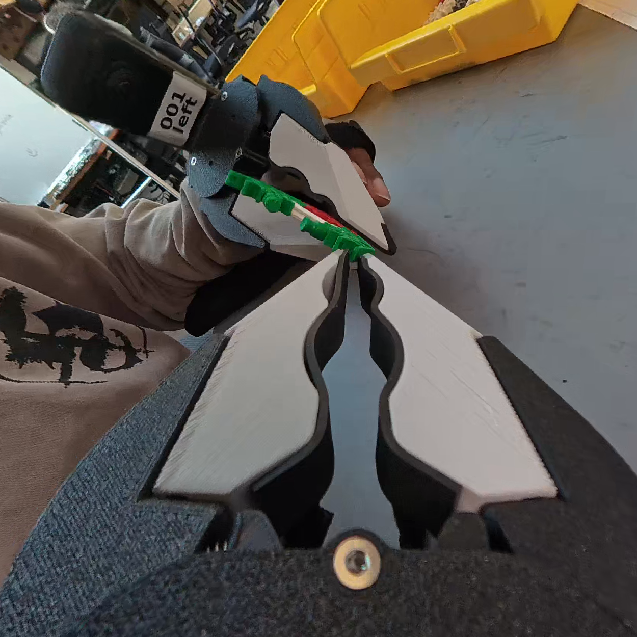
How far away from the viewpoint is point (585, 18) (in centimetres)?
26.0

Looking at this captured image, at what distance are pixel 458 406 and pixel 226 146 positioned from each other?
21.9cm

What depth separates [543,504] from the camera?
2.40 inches

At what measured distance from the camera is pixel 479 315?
210 mm

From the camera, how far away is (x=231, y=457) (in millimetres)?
72

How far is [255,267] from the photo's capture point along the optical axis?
1.334ft

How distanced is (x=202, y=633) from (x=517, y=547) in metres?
0.041

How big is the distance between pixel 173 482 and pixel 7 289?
1.207ft

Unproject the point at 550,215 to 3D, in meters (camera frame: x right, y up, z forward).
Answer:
(0.125, 0.056, 0.206)

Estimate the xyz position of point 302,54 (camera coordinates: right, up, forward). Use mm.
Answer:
(-13, 269, 406)

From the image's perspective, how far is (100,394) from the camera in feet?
1.116

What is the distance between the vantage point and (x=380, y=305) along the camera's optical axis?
0.348ft

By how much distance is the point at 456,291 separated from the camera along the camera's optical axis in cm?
22.8

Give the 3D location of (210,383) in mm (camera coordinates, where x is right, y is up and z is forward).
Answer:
(-21, -13, 87)

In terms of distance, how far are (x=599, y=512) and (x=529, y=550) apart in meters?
0.014

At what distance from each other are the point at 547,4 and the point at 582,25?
3.3 cm

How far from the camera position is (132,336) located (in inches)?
16.36
